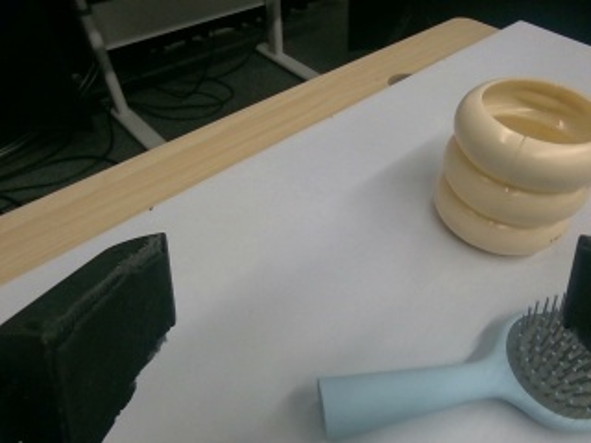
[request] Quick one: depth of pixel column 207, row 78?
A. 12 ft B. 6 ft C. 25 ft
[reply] B
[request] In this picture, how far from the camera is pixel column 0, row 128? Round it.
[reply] 4 ft
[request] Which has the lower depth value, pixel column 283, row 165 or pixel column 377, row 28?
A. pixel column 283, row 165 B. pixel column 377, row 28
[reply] A
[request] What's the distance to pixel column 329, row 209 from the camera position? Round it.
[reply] 1 ft
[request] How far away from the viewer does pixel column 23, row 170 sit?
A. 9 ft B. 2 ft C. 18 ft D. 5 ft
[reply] D
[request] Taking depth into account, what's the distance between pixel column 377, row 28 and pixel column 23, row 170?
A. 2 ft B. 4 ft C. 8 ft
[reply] B
